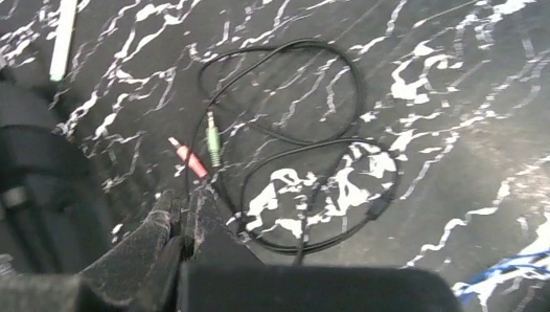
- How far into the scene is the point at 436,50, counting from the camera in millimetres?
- 327 mm.
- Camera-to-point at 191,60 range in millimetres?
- 404 mm.
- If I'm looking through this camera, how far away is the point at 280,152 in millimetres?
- 365 mm.
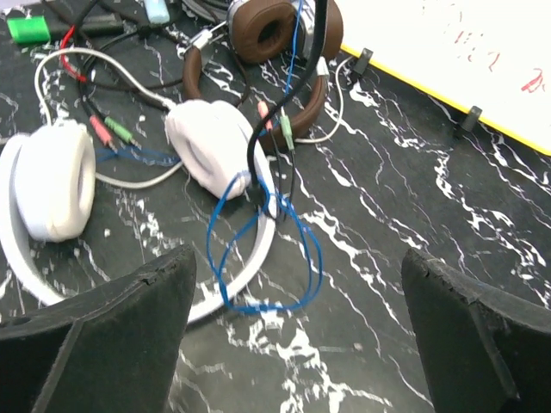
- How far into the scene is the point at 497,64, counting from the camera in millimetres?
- 418 mm.
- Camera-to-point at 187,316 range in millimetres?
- 140 mm.
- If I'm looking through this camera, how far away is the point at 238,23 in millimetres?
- 397 mm.
